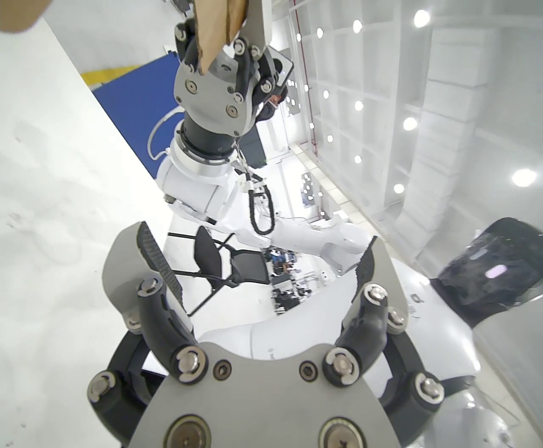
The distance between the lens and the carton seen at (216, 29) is 0.12m.
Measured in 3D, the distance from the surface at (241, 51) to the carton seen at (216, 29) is 0.03m.
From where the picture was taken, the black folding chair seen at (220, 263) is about 1.85m away.
